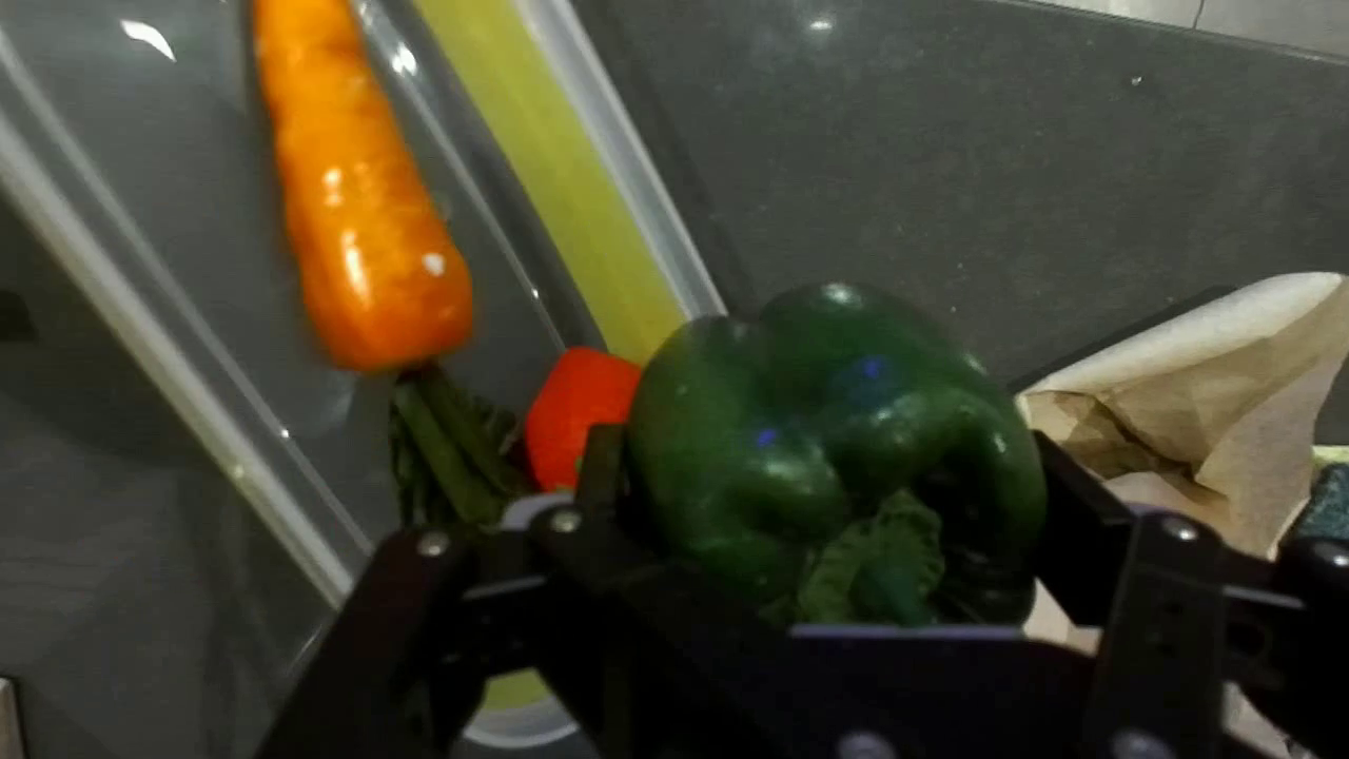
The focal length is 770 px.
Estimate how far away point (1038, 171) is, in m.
0.23
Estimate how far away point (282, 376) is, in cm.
25.5
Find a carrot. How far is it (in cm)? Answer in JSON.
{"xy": [382, 261], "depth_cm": 20.0}
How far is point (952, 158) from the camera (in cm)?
23.3
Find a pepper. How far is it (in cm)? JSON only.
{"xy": [831, 444], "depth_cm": 12.6}
